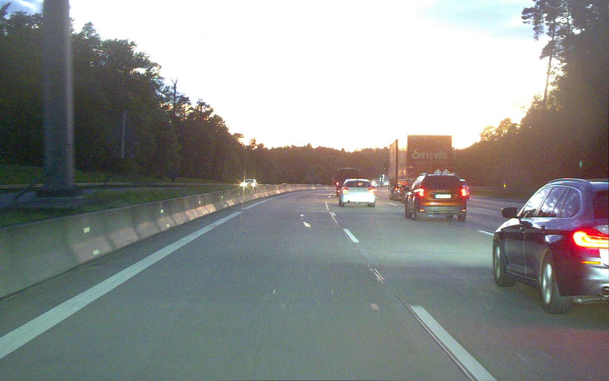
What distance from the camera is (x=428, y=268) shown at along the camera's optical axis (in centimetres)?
1684

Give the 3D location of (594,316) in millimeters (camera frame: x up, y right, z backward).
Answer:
(-1218, 2754, -10251)

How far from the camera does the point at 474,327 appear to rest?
410 inches

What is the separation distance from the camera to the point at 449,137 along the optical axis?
6043 centimetres

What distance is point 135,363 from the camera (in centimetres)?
834

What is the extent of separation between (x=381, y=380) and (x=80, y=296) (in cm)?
585

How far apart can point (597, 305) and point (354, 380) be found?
350 cm

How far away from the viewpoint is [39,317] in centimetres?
1082

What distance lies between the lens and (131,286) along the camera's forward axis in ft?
45.3

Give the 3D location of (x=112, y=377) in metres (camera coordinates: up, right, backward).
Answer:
(-1.33, -1.33, -7.62)

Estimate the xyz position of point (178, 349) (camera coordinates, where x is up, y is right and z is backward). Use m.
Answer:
(-1.33, -1.02, -8.95)

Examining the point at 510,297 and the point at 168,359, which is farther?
the point at 510,297

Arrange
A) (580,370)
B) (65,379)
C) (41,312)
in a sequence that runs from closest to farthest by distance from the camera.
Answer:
(65,379) → (580,370) → (41,312)

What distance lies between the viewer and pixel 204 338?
31.4 ft

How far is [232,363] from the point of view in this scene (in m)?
8.30

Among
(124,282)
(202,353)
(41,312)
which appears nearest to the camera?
(202,353)

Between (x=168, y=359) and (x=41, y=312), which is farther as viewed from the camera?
(x=41, y=312)

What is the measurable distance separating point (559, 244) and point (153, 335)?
4.63m

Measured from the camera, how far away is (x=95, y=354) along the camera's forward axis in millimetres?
8673

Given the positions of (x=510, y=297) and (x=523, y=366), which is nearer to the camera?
(x=523, y=366)

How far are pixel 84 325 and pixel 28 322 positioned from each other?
0.64 metres

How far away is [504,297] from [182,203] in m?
20.2

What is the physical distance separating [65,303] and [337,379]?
16.6 ft
